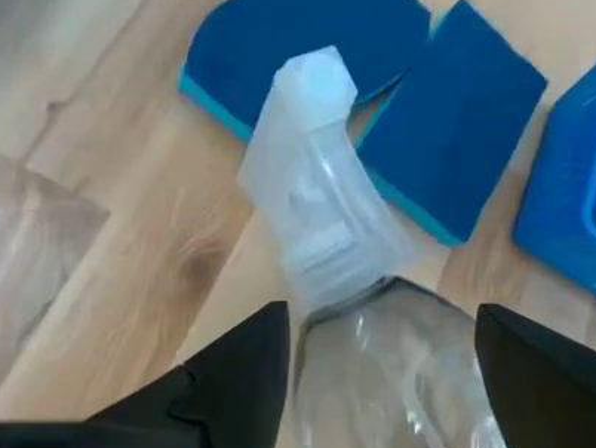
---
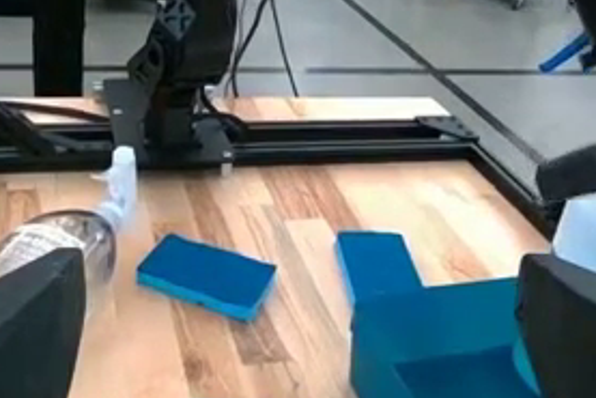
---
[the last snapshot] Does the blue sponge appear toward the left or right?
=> left
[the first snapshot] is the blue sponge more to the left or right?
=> right
